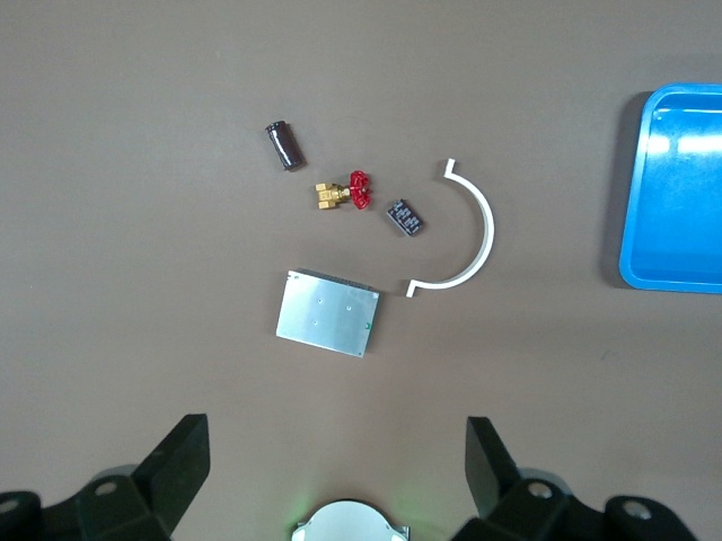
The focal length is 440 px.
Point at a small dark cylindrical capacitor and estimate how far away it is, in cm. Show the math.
Pixel: (279, 130)
Edge pixels: (274, 122), (297, 168)
Apparent size = √((297 - 274)² + (168 - 122)²) = 51 px
True size ≈ 6.8 cm
Distance = focal length · true size / apparent size = 440 · 6.8 / 51 = 58.7 cm
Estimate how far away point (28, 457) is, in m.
0.73
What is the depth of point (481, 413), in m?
0.67
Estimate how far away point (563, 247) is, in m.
0.61
